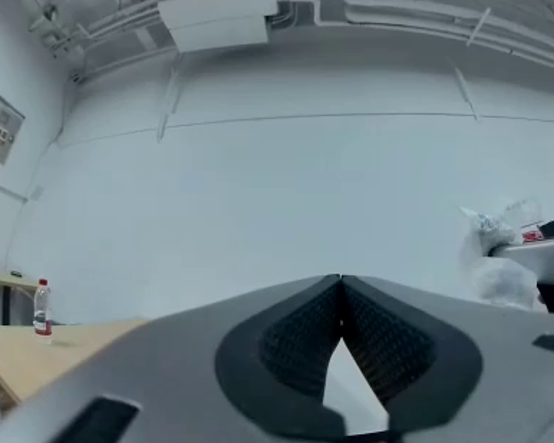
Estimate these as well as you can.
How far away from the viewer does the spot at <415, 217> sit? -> 1.16 m
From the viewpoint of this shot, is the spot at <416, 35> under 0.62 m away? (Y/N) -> N
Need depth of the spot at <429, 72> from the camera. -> 1.32 m
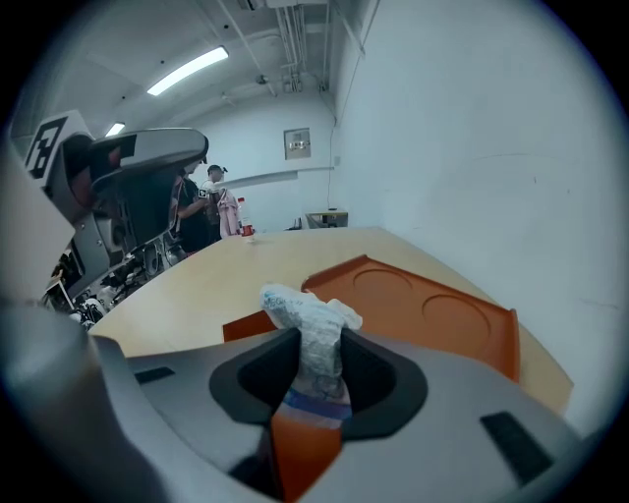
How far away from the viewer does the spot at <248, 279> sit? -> 0.38 m
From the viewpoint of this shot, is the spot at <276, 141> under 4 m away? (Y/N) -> Y
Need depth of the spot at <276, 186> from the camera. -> 2.72 m
